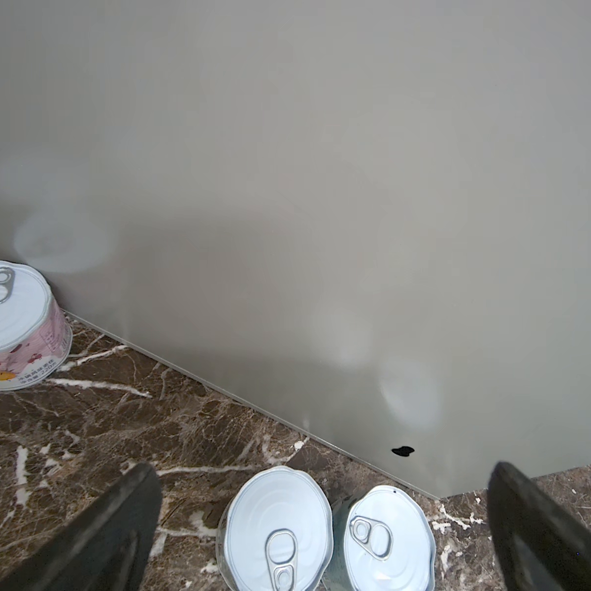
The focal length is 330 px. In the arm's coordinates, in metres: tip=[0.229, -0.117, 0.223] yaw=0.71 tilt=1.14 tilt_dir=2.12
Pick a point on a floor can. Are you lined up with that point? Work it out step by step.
Floor can: pixel (274, 530)
Spot straight below the gripper: (236, 531)
Error right in the image: about 0.025 m
Error up in the image: about 0.001 m
Image right, in the arm's axes = (cos(yaw), sin(yaw)) = (cos(0.71), sin(0.71)) = (0.758, 0.652)
Image up, in the arm's axes = (-sin(yaw), cos(yaw)) = (-0.652, 0.758)
Move = error right * image right + error up * image up = 0.025 * (0.758, 0.652) + 0.001 * (-0.652, 0.758) = (0.018, 0.017) m
Goal = tip + move = (0.229, -0.117) + (0.018, 0.017) = (0.247, -0.100) m
Distance to move = sqrt(0.018^2 + 0.017^2) = 0.025 m
Lined up (within 0.02 m)? 0.025 >= 0.02, so no
